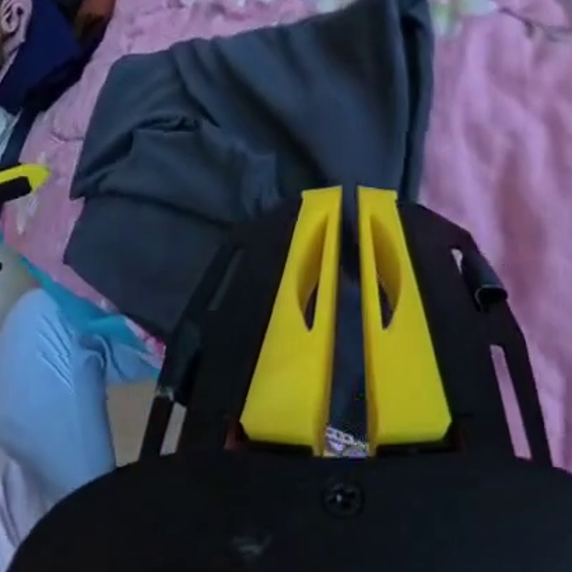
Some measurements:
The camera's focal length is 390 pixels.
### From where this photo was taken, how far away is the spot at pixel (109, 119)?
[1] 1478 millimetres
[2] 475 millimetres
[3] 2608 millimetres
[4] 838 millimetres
[2] 475 millimetres

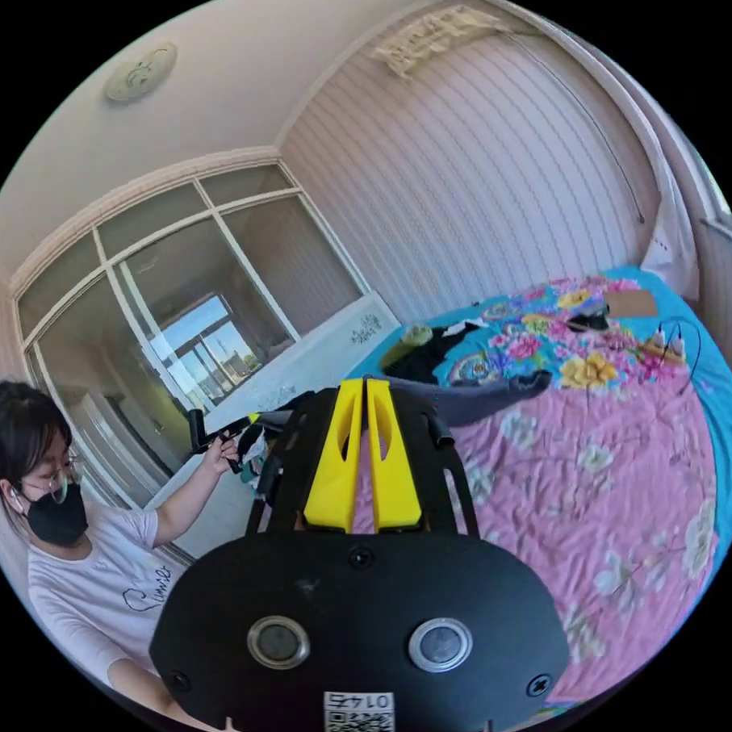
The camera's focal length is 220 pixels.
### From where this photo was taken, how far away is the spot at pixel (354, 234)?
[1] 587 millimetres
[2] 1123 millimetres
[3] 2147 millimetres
[3] 2147 millimetres

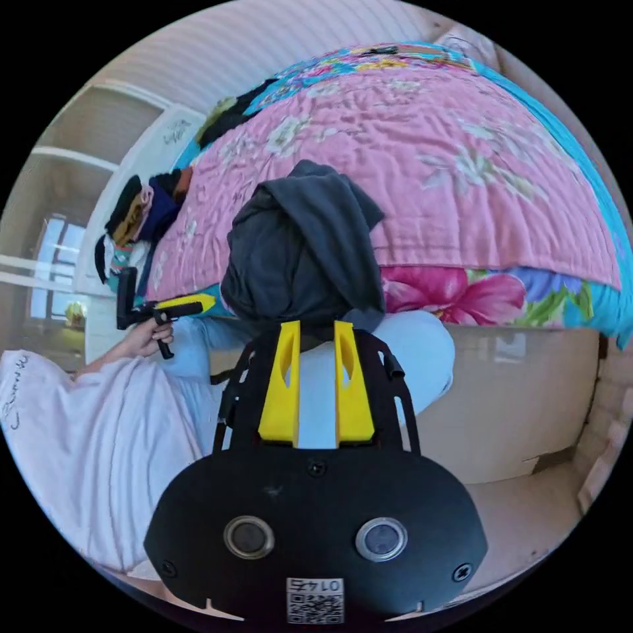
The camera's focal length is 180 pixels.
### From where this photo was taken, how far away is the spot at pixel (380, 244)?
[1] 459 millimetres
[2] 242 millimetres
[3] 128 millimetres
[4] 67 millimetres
[2] 242 millimetres

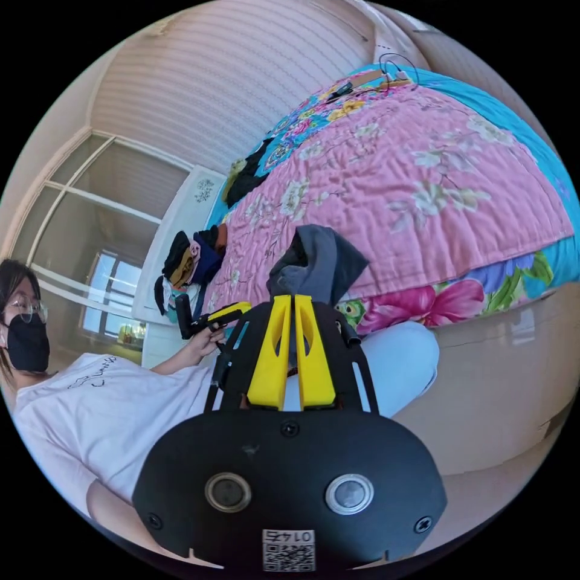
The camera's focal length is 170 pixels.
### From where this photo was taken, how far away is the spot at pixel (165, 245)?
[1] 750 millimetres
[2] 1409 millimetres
[2] 1409 millimetres

